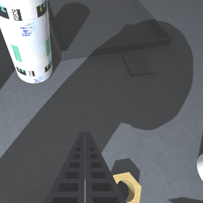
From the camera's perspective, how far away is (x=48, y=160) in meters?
0.179

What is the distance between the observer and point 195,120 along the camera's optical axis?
0.257 m

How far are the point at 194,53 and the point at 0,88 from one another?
0.382m

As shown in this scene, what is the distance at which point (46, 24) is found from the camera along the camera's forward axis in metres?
0.159

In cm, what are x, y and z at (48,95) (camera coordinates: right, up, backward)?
(-7.8, 0.9, -22.0)

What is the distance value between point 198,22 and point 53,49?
39.8 cm

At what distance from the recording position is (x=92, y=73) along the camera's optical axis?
0.259 meters

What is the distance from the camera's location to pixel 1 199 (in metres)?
0.151

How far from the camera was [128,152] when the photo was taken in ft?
0.676

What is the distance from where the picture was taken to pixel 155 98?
0.858ft

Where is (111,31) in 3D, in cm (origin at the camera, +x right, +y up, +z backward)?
(2.1, 15.1, -32.4)

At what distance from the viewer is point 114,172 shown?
190 mm

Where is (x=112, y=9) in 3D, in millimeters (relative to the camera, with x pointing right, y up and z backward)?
(27, 225, -369)

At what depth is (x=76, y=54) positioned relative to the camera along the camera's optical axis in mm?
258
